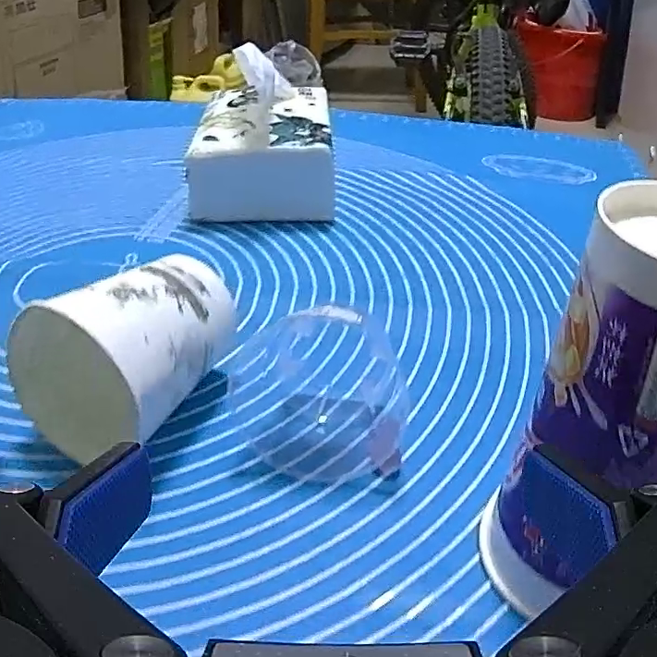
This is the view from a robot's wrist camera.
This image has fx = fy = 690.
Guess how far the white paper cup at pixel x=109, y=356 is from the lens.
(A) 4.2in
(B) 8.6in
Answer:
B
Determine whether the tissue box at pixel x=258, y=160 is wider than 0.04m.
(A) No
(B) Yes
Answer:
B
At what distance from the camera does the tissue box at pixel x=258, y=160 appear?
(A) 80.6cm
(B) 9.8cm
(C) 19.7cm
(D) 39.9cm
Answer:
D
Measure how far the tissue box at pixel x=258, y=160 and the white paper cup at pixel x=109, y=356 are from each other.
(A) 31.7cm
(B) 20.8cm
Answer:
B
